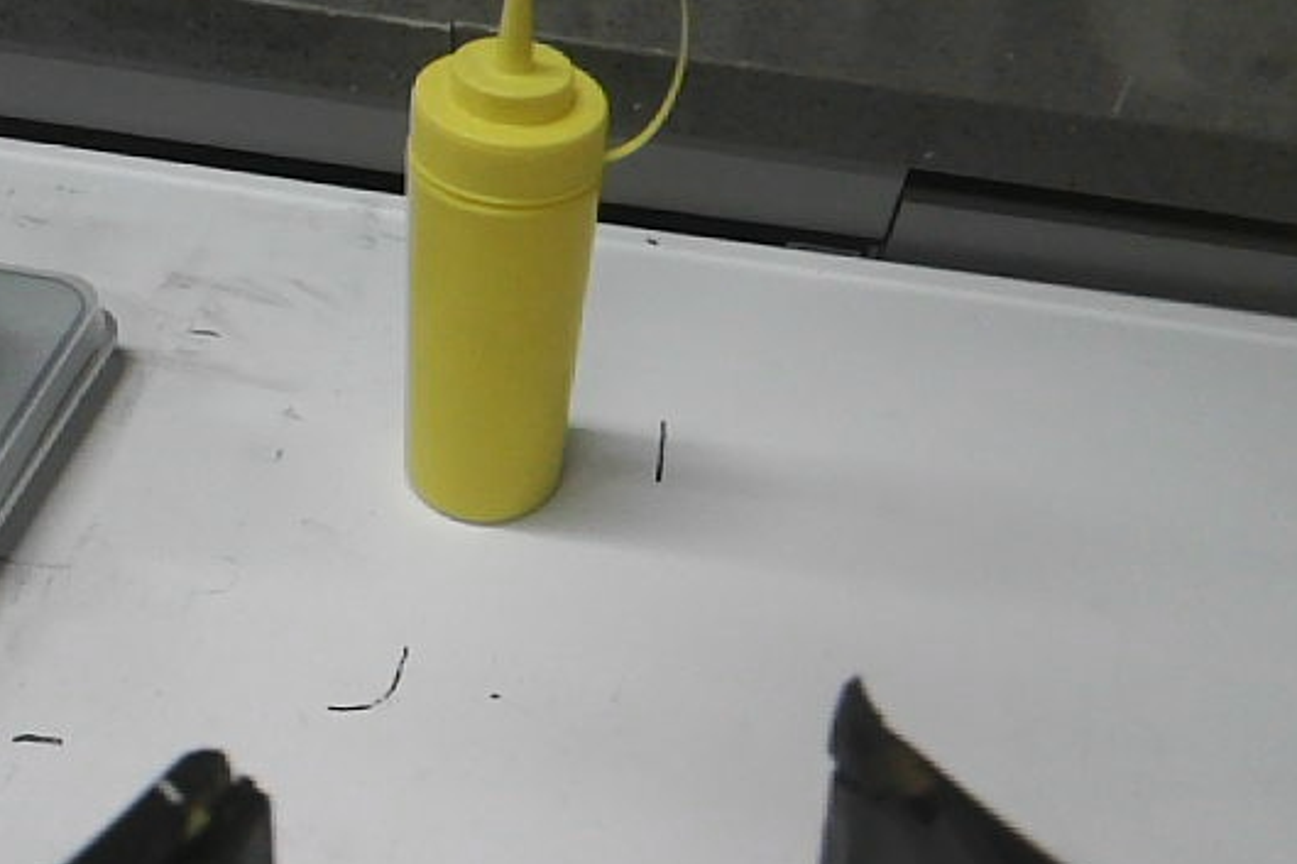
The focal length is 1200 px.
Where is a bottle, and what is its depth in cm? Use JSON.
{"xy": [510, 123], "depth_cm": 35.2}
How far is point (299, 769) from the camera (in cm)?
38.6
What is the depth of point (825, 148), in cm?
56.2
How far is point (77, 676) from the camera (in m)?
0.404
